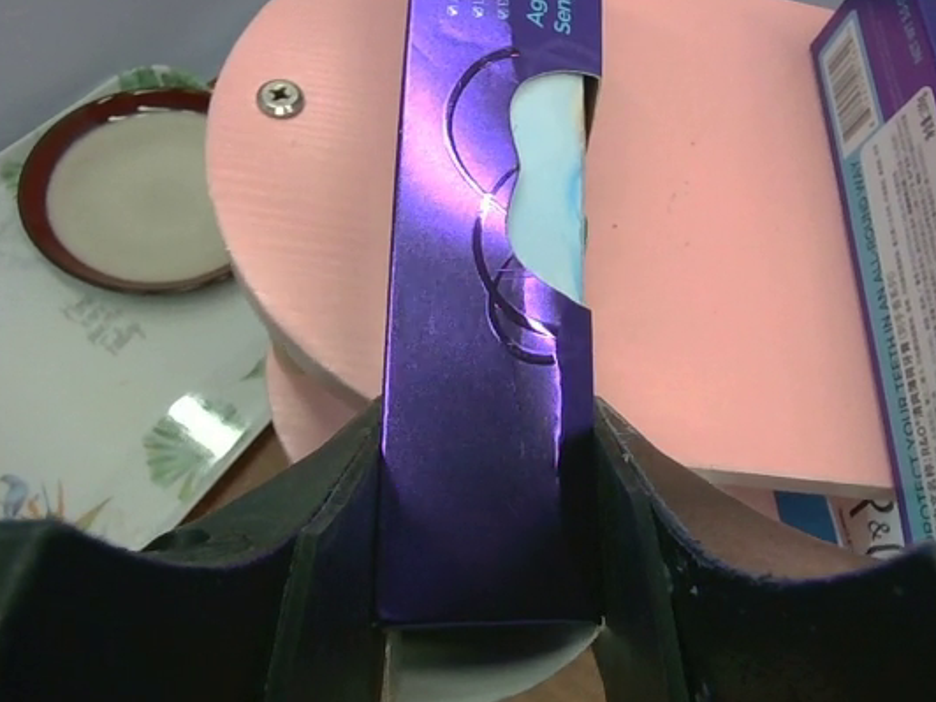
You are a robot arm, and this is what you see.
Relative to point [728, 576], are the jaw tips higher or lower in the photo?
Higher

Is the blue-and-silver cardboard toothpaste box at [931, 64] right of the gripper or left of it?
Right

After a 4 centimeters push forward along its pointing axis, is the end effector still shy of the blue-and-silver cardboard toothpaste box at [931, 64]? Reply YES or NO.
YES

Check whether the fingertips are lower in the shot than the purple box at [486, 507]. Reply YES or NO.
NO

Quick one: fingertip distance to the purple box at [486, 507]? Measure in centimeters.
Approximately 3.2 centimeters

